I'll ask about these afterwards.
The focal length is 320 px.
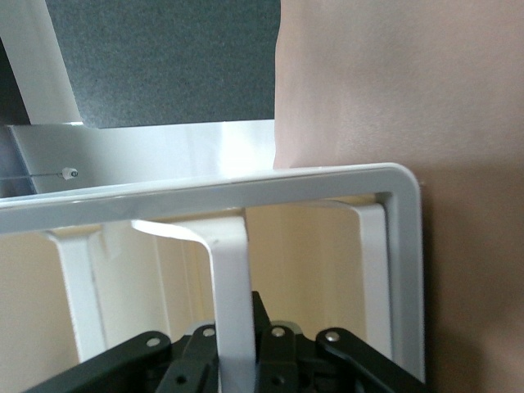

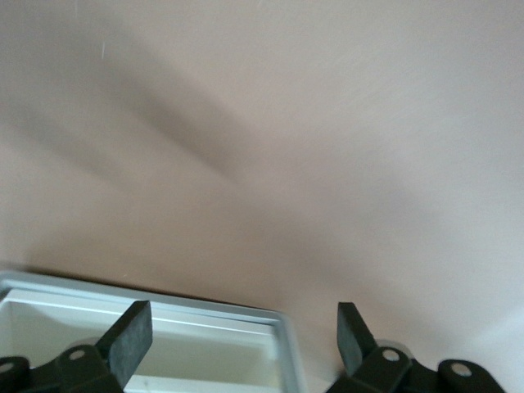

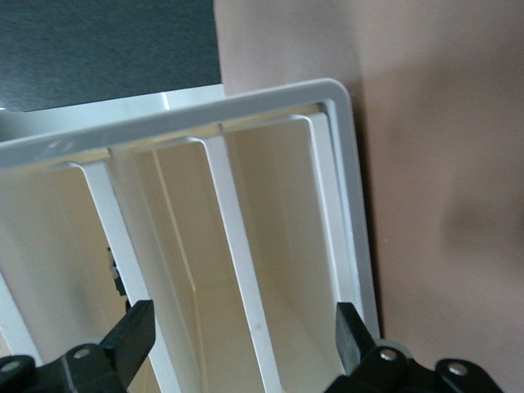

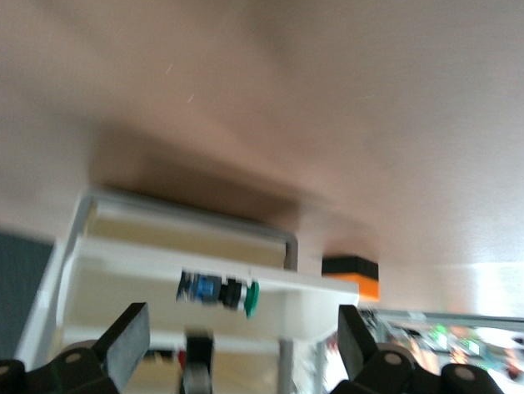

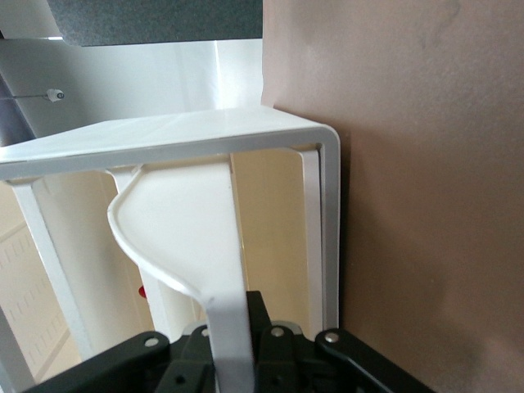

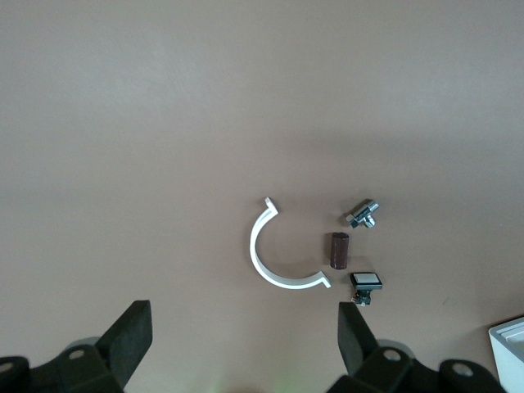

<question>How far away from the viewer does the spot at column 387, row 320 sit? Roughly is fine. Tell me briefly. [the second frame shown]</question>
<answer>The depth is 37 centimeters.</answer>
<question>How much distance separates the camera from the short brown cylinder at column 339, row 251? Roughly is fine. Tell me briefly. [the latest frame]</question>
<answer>Approximately 56 centimeters.</answer>
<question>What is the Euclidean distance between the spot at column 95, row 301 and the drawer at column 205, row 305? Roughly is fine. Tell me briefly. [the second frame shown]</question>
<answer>10 centimeters or so.</answer>
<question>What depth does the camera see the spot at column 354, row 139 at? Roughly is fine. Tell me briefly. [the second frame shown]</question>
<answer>Looks like 25 centimeters.</answer>
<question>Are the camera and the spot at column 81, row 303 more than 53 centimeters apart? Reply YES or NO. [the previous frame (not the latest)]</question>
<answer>NO</answer>
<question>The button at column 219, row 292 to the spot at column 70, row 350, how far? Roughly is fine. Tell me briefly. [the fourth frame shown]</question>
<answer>The distance is about 25 centimeters.</answer>
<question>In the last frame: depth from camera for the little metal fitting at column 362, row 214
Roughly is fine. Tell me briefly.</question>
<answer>Estimated at 55 centimeters.</answer>
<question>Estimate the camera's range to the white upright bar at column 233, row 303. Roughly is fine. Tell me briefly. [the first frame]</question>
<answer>Approximately 11 centimeters.</answer>
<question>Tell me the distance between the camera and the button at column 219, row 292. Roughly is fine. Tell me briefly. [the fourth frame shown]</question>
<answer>I'd say 35 centimeters.</answer>
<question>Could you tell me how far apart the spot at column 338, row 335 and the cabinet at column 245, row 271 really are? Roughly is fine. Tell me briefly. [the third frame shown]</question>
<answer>roughly 8 centimeters</answer>
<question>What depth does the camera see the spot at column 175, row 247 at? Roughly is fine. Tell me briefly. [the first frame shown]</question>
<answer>26 centimeters.</answer>
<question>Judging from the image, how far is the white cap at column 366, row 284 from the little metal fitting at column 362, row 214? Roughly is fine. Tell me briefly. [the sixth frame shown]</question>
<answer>The distance is about 13 centimeters.</answer>
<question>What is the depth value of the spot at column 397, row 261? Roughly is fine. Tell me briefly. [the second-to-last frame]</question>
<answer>17 centimeters.</answer>
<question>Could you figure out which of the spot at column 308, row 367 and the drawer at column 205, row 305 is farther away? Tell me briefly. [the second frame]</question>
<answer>The spot at column 308, row 367 is the farther one.</answer>
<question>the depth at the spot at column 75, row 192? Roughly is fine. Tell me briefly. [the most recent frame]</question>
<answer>Roughly 54 centimeters from the viewpoint.</answer>
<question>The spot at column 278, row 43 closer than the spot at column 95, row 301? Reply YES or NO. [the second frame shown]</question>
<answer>YES</answer>
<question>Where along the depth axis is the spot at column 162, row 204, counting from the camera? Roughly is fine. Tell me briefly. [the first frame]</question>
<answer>It's 13 centimeters away.</answer>
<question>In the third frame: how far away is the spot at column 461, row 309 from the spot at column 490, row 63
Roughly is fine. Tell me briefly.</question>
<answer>~11 centimeters</answer>
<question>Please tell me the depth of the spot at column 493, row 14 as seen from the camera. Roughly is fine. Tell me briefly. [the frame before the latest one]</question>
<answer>The spot at column 493, row 14 sits about 10 centimeters away.</answer>
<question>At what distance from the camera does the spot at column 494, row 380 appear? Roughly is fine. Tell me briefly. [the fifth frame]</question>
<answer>11 centimeters, roughly.</answer>
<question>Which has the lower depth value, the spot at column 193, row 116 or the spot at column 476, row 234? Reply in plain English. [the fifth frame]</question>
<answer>The spot at column 476, row 234, by the look of it.</answer>
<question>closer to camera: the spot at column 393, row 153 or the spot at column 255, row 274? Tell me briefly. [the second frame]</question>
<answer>The spot at column 393, row 153 is nearer the lens.</answer>
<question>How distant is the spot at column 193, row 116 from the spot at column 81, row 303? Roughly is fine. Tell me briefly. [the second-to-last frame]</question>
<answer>approx 25 centimeters</answer>
